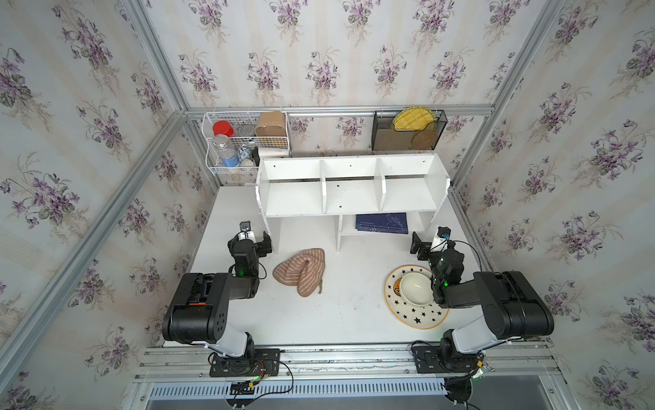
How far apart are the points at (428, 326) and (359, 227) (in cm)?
38.6
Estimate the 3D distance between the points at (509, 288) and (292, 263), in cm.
63.4
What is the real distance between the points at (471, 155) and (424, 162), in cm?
44.2
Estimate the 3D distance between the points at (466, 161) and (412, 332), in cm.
79.6
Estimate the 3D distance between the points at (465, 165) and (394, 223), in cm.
55.1
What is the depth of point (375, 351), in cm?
77.6
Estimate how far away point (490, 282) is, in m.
0.50
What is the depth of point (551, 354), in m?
0.76
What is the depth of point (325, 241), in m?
1.01
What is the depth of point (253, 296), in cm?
71.7
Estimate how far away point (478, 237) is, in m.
1.10
